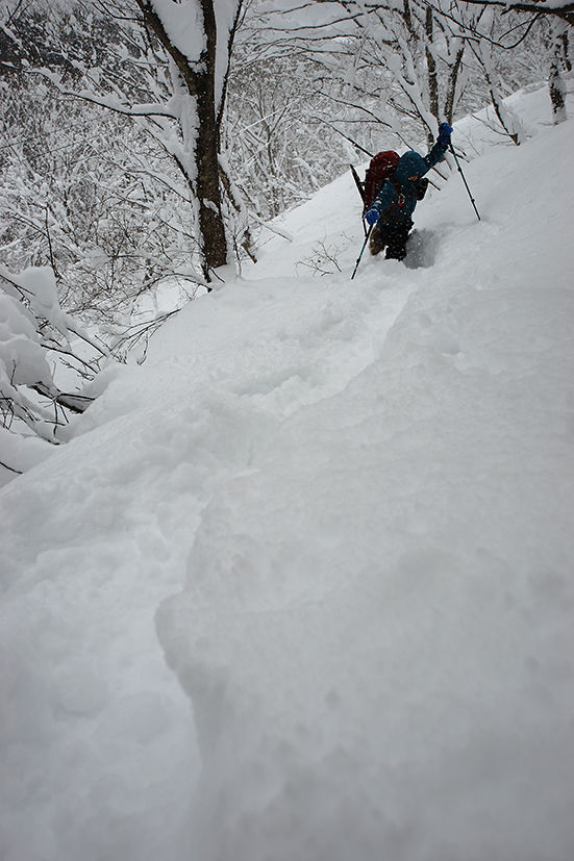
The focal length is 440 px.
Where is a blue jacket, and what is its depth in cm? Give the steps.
Pixel: (405, 184)
Edge pixels: (379, 223), (437, 142)
Size in the image = √((437 − 379)² + (223 − 142)²) = 100 px
Actual size ≈ 91.0 cm
Depth = focal length × actual size ÷ size in the image = 440 × 91.0 ÷ 100 = 400.4 cm
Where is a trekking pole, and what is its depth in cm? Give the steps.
Pixel: (464, 180)
Edge pixels: (449, 141), (479, 220)
Size in the image = √((479 − 449)² + (220 − 141)²) = 85 px
Actual size ≈ 78.9 cm
Depth = focal length × actual size ÷ size in the image = 440 × 78.9 ÷ 85 = 408.4 cm
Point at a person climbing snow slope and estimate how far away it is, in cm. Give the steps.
Pixel: (402, 198)
Edge pixels: (374, 253), (441, 123)
Size in the image = √((441 − 374)² + (253 − 123)²) = 146 px
Actual size ≈ 136.6 cm
Depth = focal length × actual size ÷ size in the image = 440 × 136.6 ÷ 146 = 411.7 cm
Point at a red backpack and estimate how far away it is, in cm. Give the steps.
Pixel: (378, 174)
Edge pixels: (365, 208), (391, 150)
Size in the image = √((391 − 365)² + (208 − 150)²) = 64 px
Actual size ≈ 61.2 cm
Depth = focal length × actual size ÷ size in the image = 440 × 61.2 ÷ 64 = 420.8 cm
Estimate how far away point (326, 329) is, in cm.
289.3
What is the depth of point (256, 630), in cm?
145.4
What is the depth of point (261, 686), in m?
1.361
